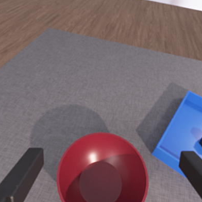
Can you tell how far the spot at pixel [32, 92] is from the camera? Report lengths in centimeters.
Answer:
Roughly 37.4 centimeters.
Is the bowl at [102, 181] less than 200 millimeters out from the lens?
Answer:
nope
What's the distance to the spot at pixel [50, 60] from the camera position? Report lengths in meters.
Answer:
That's 0.462 meters.
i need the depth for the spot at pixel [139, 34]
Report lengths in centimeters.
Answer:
Approximately 251.0 centimeters.
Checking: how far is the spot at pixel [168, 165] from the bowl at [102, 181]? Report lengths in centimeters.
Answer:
~11.7 centimeters
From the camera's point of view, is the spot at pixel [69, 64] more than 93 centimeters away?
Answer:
nope
